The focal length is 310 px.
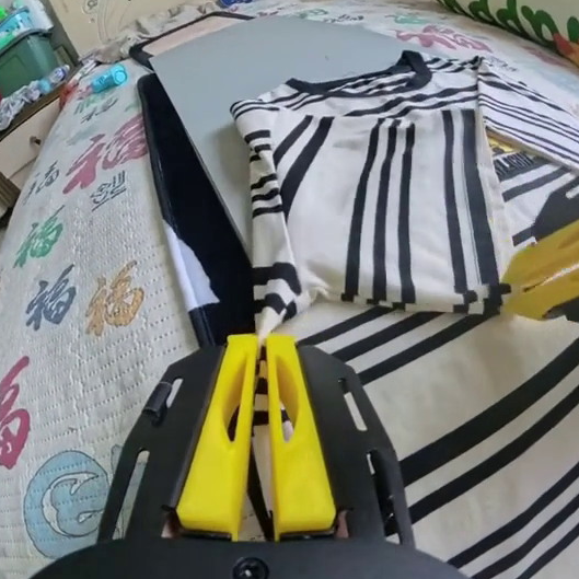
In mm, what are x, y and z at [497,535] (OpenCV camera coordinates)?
(153, 163, 143)

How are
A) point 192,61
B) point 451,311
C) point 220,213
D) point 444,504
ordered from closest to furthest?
point 444,504, point 451,311, point 220,213, point 192,61

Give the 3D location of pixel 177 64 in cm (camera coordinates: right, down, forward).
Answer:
(-37.4, -83.1, 91.3)

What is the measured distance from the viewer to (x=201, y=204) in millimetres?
392

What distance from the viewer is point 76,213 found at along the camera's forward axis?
0.49m

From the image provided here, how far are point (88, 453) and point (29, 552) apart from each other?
167 millimetres

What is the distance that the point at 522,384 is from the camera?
0.660ft

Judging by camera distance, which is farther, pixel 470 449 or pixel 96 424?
pixel 96 424

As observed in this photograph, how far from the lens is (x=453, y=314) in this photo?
9.71 inches

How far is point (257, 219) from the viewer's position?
0.34m

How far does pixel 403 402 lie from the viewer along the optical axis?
0.21 metres

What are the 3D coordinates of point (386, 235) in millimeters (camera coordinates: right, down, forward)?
(99, -56, 307)

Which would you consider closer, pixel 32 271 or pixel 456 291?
pixel 456 291

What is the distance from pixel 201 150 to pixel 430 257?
389 mm

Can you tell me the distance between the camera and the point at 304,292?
282 millimetres

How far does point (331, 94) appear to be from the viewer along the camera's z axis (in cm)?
47.6

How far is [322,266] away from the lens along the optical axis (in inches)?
11.68

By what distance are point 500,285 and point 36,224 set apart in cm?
79.9

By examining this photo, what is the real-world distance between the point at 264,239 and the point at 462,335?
0.21m

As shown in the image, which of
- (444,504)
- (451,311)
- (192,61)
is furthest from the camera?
(192,61)

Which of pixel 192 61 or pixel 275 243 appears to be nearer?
pixel 275 243

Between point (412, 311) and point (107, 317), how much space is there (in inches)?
13.03

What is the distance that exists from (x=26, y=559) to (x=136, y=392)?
0.27 meters
